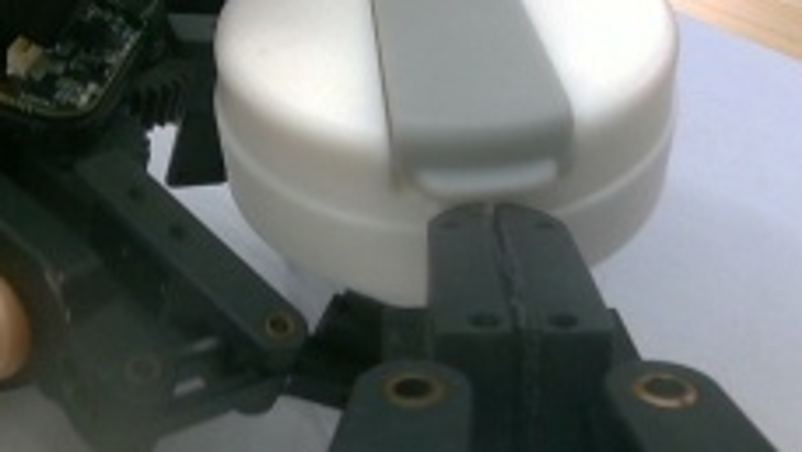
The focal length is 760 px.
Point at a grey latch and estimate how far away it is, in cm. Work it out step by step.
Position in the image: (464, 47)
Edges: (378, 67), (541, 45)
Span in pixels = √((541 - 378)² + (67 - 45)²) = 164 px
Real span ≈ 2.2 cm
Distance = focal length · real span / span in pixels = 760 · 2.2 / 164 = 10.2 cm
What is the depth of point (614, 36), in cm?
10.2
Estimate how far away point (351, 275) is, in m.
0.108
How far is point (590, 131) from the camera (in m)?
0.091
